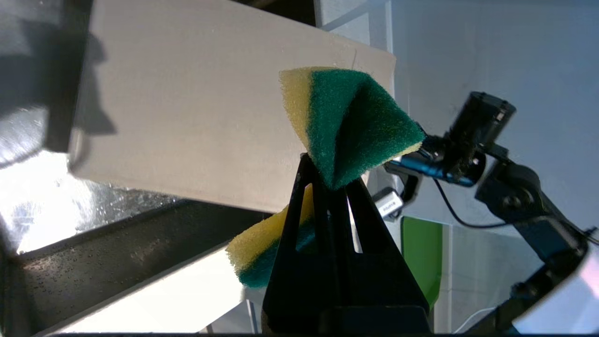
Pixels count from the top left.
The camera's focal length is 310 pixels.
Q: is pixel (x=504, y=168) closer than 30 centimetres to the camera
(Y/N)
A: N
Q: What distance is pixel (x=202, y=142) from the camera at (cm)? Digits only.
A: 38.0
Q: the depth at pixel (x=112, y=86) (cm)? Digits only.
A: 34.8
